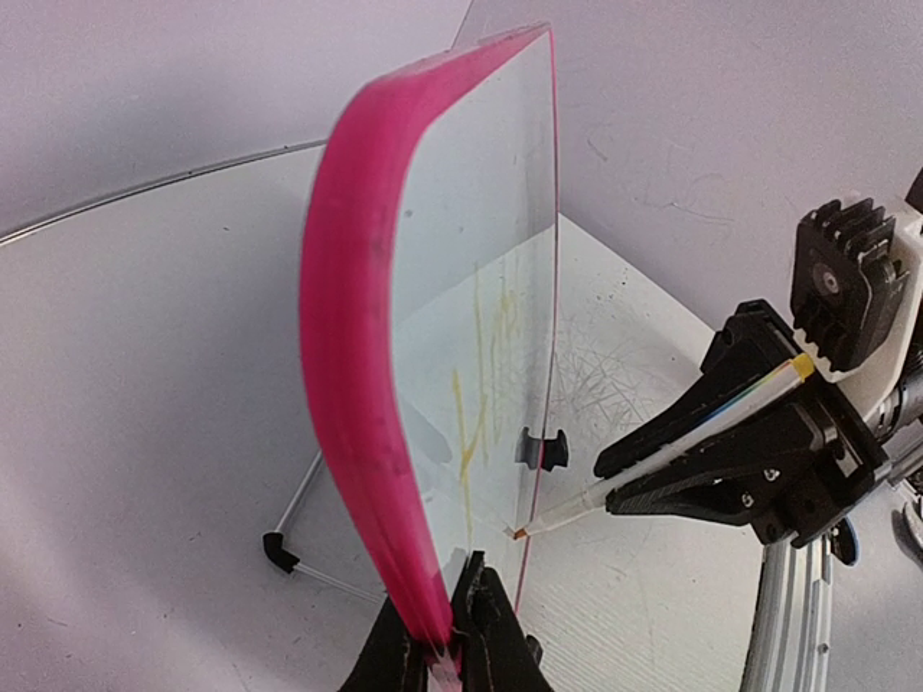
the marker left/right of gripper: right
the marker observed depth: 16 cm
